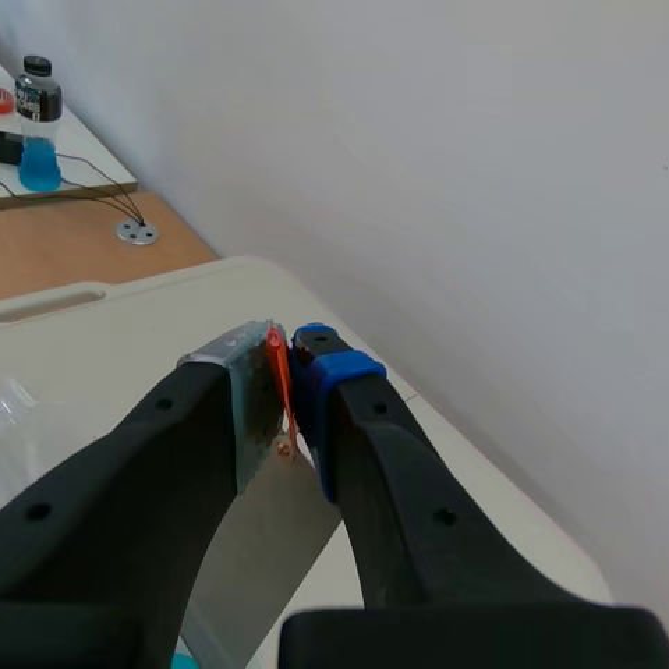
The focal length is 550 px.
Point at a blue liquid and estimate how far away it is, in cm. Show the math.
Pixel: (41, 173)
Opposite edges: (39, 138), (39, 191)
Apparent span = 191 − 138 = 53 px
Real span ≈ 9.2 cm
Distance = focal length × real span / apparent span = 550 × 9.2 / 53 = 95.5 cm
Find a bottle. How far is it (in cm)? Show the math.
Pixel: (36, 91)
Opposite edges: (39, 56), (39, 190)
Apparent span = 190 − 56 = 134 px
Real span ≈ 22.5 cm
Distance = focal length × real span / apparent span = 550 × 22.5 / 134 = 92.4 cm
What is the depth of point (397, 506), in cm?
6.7
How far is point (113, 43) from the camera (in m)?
1.033
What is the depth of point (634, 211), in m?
0.526
